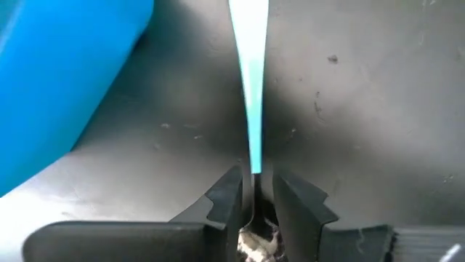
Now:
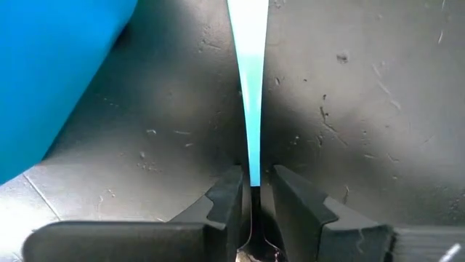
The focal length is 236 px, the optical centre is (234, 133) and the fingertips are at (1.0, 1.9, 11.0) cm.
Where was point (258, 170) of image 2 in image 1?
[258, 159]
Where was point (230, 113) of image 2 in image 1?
[234, 108]
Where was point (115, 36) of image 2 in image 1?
[134, 41]
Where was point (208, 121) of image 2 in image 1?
[214, 116]
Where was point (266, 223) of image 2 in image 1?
[266, 207]
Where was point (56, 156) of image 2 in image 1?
[82, 147]
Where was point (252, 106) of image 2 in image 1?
[253, 103]
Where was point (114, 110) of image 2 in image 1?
[132, 107]
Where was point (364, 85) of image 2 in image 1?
[353, 83]
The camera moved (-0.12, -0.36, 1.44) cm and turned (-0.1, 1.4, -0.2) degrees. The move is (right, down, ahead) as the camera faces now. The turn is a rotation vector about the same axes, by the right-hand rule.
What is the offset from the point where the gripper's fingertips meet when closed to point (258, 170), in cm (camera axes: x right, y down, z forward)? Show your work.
In image 1: (258, 159)
Lens distortion: small
Corrected for the turn = (258, 159) rotated by (0.1, -1.4, 0.2) degrees = (252, 159)
Disparity in y = 159 - 170 = -11 px
Pixels from centre = 159 - 133 = 26 px
Depth = (focal length * move down - pixels from centre * move ahead) / disparity = (236 * (-0.36) - 26 * 1.44) / (-11) = (-84.96 - 37.44) / (-11) = -122.4 / (-11) = 11.1 cm
Right of the camera = (x - centre x) * depth / focal length = (258 - 234) * 11.1 / 236 = 1.1 cm
Down from the camera = (y - centre y) * depth / focal length = (170 - 133) * 11.1 / 236 = 1.7 cm
From the fingertips = (right, down, depth) - fingertips = (1.1, 1.7, 11.1) - (1.0, 1.9, 11.0) = (0.1, -0.2, 0.1) cm
Would closing now pinch that exact spot? yes
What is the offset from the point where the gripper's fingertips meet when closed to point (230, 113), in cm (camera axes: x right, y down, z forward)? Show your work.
In image 1: (234, 108)
Lens distortion: small
Corrected for the turn = (234, 108) rotated by (0.1, -1.4, 0.2) degrees = (228, 108)
Disparity in y = 108 - 113 = -5 px, too small to triangulate
Depth ~ 10.9 cm
Right of the camera = (x - centre x) * depth / focal length = (230 - 234) * 10.9 / 236 = -0.2 cm
Down from the camera = (y - centre y) * depth / focal length = (113 - 133) * 10.9 / 236 = -0.9 cm
From the fingertips = (right, down, depth) - fingertips = (-0.2, -0.9, 10.9) - (1.0, 1.9, 11.0) = (-1.2, -2.8, -0.1) cm
Would closing now pinch that exact spot? no
